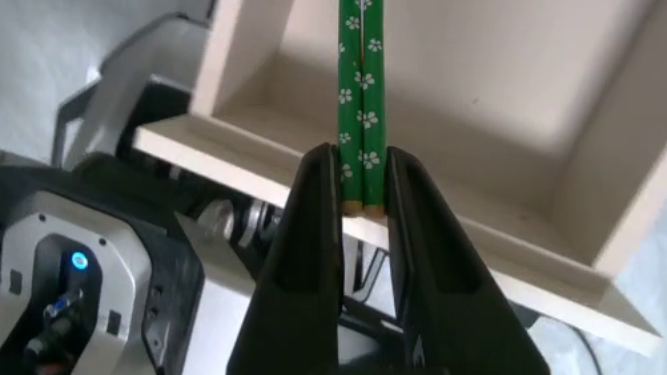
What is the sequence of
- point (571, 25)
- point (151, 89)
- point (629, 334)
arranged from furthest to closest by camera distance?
point (151, 89), point (571, 25), point (629, 334)

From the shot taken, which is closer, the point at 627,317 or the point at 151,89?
the point at 627,317

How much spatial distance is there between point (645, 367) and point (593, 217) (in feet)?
2.46

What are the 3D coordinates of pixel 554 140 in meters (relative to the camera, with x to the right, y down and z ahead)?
(0.229, -0.049, 0.451)

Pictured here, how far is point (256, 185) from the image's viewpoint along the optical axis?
12.64 inches

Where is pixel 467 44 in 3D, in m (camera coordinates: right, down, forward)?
(0.137, -0.147, 0.442)

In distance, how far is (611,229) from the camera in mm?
328

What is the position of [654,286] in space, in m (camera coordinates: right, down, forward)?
(0.601, 0.186, 0.825)

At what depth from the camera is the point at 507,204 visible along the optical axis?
45.8 centimetres

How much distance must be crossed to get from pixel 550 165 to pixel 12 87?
3.642 feet

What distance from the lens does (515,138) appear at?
460 mm

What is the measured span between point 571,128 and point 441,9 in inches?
7.06

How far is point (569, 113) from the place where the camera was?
0.44 metres

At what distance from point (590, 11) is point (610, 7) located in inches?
0.69

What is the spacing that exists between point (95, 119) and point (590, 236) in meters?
0.73

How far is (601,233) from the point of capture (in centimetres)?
34.0

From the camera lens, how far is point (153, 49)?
0.69m

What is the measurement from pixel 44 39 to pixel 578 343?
1.29 meters

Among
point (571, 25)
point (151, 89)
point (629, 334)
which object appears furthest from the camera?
point (151, 89)

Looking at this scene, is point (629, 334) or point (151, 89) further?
point (151, 89)

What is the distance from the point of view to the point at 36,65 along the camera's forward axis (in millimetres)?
942

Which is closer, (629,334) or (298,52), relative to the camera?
(629,334)

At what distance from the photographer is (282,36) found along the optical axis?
465 millimetres
